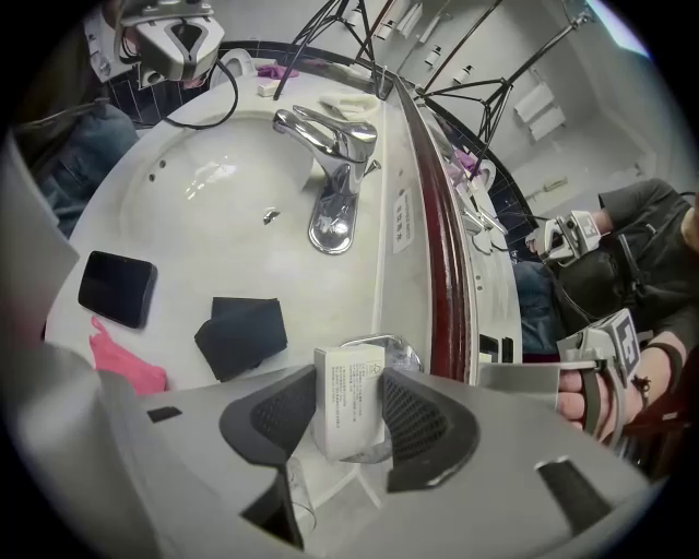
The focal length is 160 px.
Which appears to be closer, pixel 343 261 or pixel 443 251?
pixel 443 251

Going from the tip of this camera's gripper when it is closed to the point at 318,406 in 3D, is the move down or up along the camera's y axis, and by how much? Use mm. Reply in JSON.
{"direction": "down", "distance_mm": 32}

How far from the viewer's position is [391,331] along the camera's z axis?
7.25 inches

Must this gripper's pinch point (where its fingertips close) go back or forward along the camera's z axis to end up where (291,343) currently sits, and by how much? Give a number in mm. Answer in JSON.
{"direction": "forward", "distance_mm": 73}

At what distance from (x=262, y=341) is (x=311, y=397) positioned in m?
0.072

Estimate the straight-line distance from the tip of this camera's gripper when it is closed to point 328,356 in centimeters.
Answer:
1.2

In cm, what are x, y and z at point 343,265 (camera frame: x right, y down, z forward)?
(-1.2, -2.4, 23.1)

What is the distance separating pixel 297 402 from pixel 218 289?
16.3 centimetres

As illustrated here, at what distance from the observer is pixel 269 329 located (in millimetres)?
145

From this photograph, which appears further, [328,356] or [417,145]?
[417,145]

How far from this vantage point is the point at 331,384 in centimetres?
9.7

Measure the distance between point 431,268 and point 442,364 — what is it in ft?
0.278

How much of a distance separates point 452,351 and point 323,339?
5.59 inches

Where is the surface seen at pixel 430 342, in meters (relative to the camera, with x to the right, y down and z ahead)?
(0.066, 0.049, 0.125)

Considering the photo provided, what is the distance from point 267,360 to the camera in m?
0.165

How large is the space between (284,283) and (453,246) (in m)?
0.189

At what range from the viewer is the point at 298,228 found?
0.222 metres

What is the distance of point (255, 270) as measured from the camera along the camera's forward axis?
186 millimetres

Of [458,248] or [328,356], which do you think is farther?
[458,248]

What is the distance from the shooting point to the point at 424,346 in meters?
0.130

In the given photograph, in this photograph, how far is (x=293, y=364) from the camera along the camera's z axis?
0.175 meters

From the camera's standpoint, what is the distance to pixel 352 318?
0.215 meters

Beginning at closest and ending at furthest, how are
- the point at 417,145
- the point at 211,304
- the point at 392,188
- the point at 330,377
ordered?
1. the point at 330,377
2. the point at 211,304
3. the point at 417,145
4. the point at 392,188

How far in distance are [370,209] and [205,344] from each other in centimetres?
29.6

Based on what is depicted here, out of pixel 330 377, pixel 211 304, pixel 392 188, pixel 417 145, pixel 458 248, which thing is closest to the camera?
pixel 330 377

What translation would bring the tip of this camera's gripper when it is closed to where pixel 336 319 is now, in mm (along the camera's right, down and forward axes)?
(-12, -6, 101)

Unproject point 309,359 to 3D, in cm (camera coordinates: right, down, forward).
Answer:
(-5.0, 9.2, 18.2)
